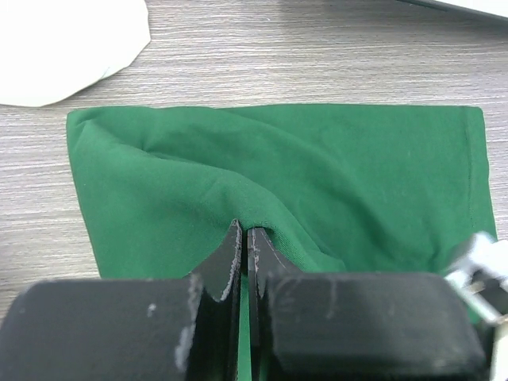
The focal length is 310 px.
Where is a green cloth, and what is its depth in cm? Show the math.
Position in the image: (355, 188)
Opposite edges: (77, 193), (488, 185)
Apparent size = √((488 − 77)² + (193 − 185)²) = 411 px
Physical size ≈ 41.1 cm
Depth = focal length × physical size / apparent size = 310 × 41.1 / 411 = 31.0 cm
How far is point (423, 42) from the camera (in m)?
0.357
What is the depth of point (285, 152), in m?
0.311
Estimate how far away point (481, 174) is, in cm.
33.8
